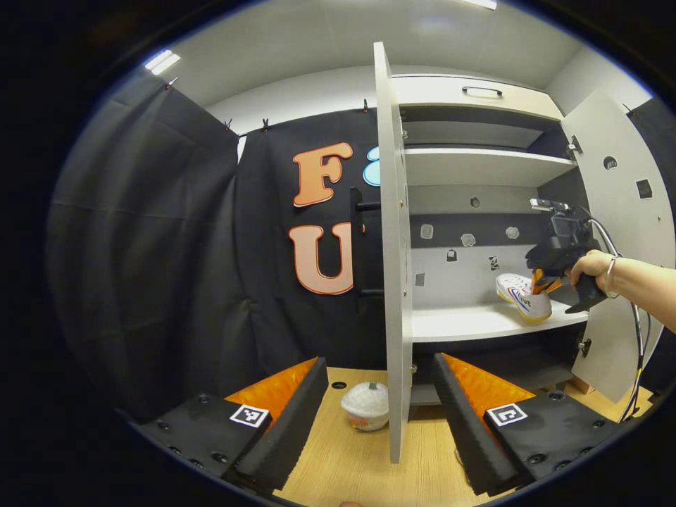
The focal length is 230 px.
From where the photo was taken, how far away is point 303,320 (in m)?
0.989

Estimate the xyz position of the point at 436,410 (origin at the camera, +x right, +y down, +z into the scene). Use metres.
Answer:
(0.250, 0.511, 0.444)

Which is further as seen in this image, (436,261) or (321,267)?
(321,267)

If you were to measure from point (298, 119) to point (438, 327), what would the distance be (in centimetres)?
120.4

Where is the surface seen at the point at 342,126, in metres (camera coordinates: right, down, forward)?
(-0.006, -0.684, 0.918)

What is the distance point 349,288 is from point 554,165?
0.918m

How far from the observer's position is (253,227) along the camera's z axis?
3.235 ft

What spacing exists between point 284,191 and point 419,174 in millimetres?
611

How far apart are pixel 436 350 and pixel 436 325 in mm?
243

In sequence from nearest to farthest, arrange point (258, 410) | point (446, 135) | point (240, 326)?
point (258, 410) → point (446, 135) → point (240, 326)

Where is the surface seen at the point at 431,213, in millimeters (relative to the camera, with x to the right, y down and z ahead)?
(301, -150, 679)

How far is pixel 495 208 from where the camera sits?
0.612 meters

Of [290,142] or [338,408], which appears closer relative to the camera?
[338,408]

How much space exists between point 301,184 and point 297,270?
429mm

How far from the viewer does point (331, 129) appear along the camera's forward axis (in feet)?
3.052

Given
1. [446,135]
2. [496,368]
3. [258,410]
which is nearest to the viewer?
[258,410]

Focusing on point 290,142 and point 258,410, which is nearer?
point 258,410

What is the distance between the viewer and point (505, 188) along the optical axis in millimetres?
595

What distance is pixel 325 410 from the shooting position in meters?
0.598

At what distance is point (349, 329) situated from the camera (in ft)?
3.087

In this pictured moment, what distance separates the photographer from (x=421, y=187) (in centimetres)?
68.5

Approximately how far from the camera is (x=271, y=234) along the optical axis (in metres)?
1.001

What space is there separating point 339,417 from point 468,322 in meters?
0.536
